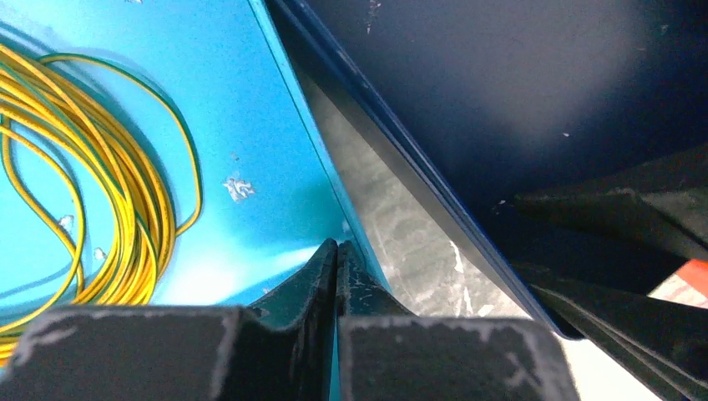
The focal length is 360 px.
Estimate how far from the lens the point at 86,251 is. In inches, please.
Depth: 5.1 inches.
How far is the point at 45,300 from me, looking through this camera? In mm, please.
Close to 132 millimetres.
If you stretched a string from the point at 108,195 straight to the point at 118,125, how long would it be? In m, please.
Best guess: 0.024 metres.
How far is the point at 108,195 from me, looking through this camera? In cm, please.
Roughly 12.2 centimetres.
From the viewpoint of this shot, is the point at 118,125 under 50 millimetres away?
no
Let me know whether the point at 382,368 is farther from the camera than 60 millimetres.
no
